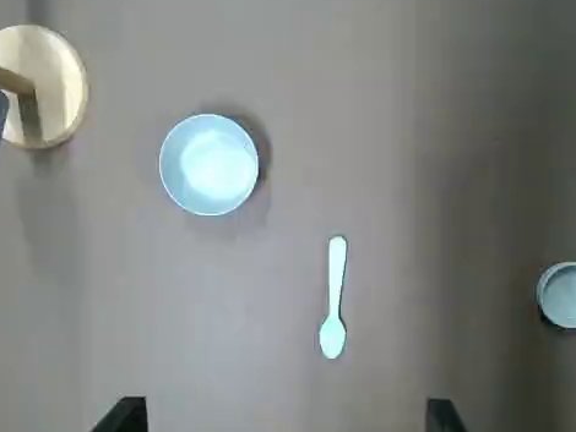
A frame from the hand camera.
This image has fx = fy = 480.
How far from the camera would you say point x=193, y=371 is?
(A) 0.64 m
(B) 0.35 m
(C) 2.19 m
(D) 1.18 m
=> (A)
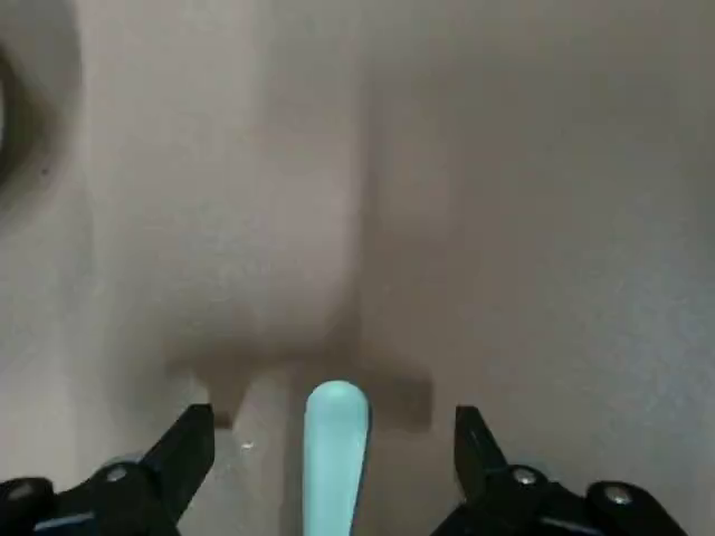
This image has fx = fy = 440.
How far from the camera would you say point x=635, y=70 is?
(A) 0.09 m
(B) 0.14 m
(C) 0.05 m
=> (B)
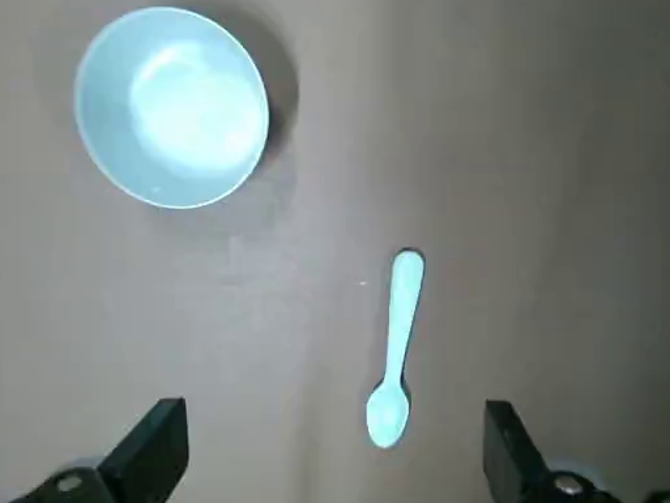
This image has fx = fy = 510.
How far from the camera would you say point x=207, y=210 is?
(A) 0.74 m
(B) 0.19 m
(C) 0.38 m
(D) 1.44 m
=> (C)
